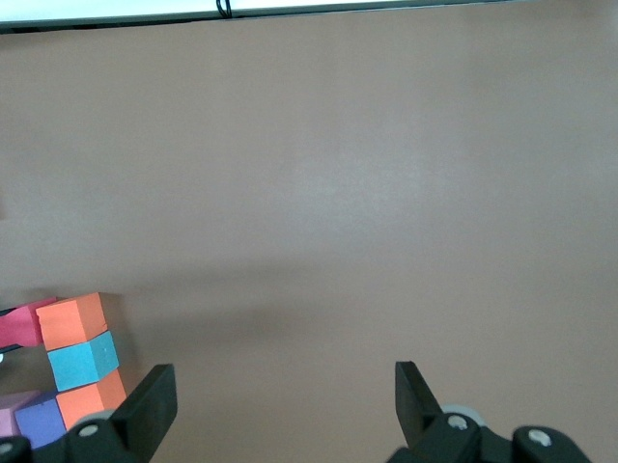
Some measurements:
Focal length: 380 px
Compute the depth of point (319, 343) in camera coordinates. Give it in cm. 59.1 cm.
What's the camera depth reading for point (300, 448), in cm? 59.6 cm.
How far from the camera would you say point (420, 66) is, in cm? 58.3 cm.
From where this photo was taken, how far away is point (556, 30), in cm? 58.5 cm.
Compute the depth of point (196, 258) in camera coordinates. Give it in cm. 58.4 cm.
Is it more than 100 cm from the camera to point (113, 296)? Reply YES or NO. NO.
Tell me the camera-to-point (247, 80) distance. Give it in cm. 57.8 cm.
